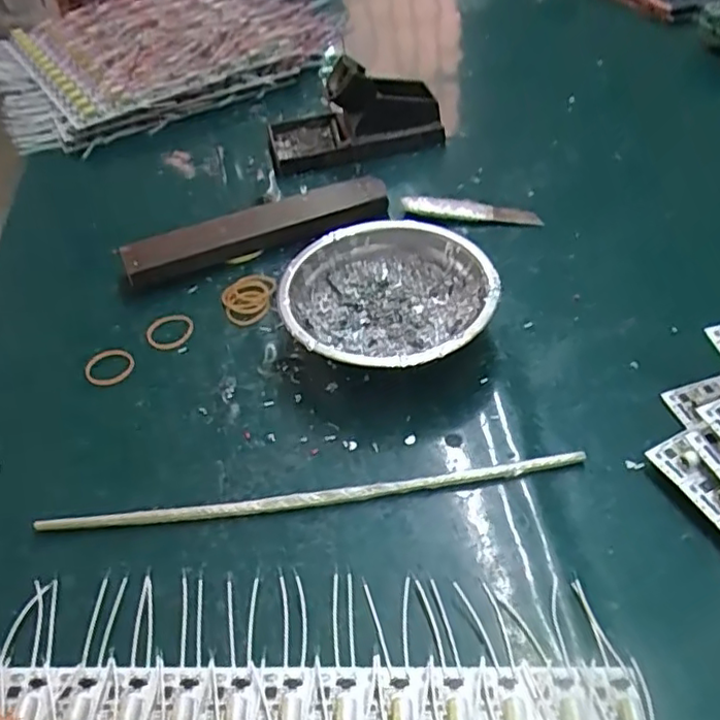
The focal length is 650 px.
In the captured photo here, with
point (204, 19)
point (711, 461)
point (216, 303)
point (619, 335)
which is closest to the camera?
point (711, 461)

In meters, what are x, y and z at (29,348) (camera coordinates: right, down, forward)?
(-0.216, -0.008, 0.427)

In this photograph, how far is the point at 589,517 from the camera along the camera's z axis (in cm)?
31.9

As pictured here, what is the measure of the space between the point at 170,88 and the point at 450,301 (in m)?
0.369

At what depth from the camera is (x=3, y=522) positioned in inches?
13.77

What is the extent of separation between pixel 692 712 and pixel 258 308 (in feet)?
1.060

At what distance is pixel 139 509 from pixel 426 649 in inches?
6.37

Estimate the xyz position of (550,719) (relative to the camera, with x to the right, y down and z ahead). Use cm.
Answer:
(7.5, 14.2, 25.7)

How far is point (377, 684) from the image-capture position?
0.894 feet

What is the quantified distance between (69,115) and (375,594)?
1.784 ft

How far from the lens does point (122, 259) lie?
1.508ft

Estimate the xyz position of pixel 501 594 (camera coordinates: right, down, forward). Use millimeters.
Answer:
(64, 106, 294)

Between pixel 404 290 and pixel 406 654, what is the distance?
23.0 cm

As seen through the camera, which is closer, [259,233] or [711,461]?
[711,461]

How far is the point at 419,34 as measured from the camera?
1.871ft

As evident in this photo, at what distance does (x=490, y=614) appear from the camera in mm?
287

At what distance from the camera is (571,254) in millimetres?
447

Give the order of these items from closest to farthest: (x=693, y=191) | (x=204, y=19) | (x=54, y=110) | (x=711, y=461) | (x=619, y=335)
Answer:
(x=711, y=461) < (x=619, y=335) < (x=693, y=191) < (x=204, y=19) < (x=54, y=110)

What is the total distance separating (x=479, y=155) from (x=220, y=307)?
0.248 m

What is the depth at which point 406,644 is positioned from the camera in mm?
282

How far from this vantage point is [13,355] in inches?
16.67

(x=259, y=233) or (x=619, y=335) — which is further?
(x=259, y=233)

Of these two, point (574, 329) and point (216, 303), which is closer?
point (574, 329)
